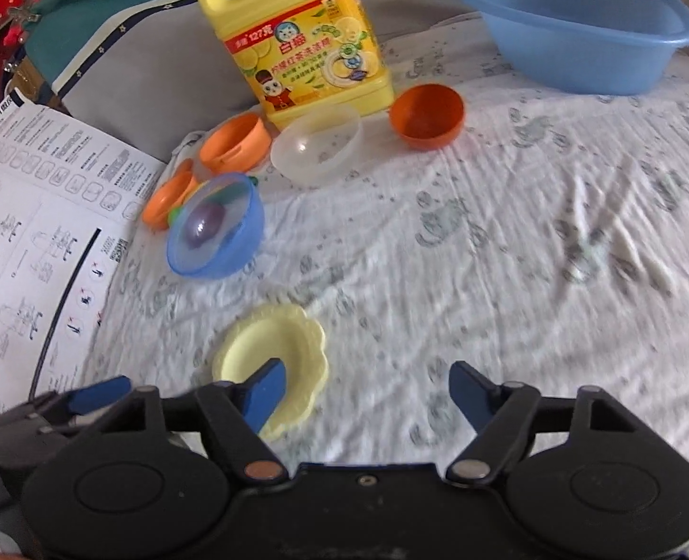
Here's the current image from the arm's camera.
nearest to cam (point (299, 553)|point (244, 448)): Point (299, 553)
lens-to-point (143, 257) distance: 40 centimeters
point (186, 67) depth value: 46 centimeters
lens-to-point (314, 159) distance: 35 centimeters
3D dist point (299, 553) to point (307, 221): 28 centimeters
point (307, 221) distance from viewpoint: 30 centimeters
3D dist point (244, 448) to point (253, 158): 38 centimeters
